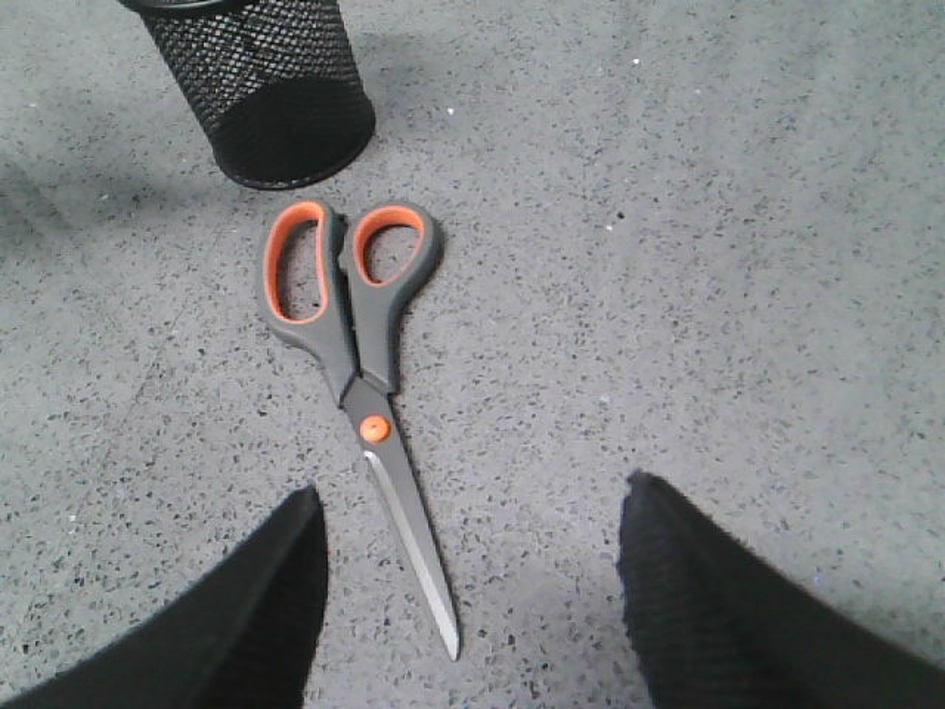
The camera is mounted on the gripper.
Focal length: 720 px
Query: What's the forward offset of the scissors from the fingertips along the tool axis, in cm?
Result: roughly 17.0 centimeters
Query: gripper axis vs the scissors: inside 3.4 centimeters? (yes/no)
Result: no
